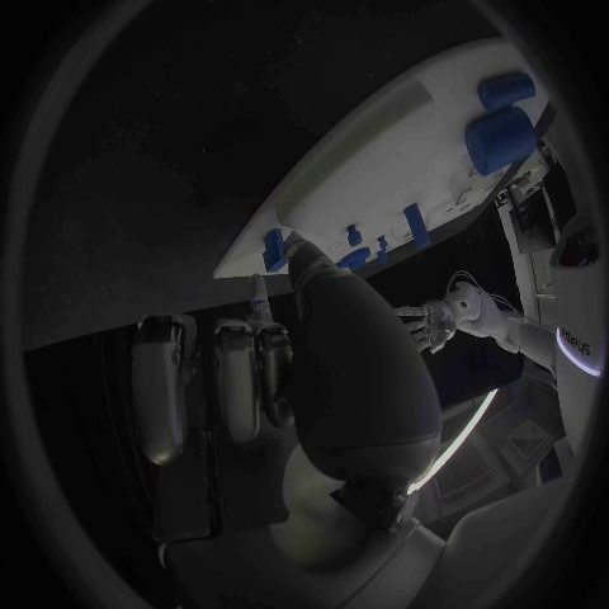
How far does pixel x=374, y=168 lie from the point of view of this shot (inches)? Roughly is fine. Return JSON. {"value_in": 3}
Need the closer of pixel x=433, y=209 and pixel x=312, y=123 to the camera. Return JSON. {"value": "pixel x=312, y=123"}
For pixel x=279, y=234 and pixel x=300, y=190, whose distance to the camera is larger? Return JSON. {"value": "pixel x=279, y=234"}
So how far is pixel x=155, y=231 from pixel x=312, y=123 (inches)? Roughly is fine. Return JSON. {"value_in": 5}
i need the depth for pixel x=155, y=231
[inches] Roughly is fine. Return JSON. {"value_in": 4}
